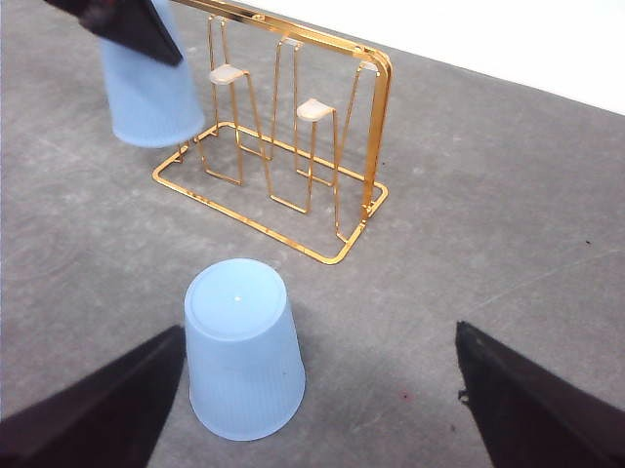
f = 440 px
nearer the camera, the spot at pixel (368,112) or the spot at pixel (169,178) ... The spot at pixel (169,178)
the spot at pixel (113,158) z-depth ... 49.3 centimeters
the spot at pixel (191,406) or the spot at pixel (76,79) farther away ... The spot at pixel (76,79)
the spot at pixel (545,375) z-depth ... 9.5 centimeters
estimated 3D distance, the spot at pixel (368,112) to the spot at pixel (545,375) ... 52.8 centimeters
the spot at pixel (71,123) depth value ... 53.3 centimeters
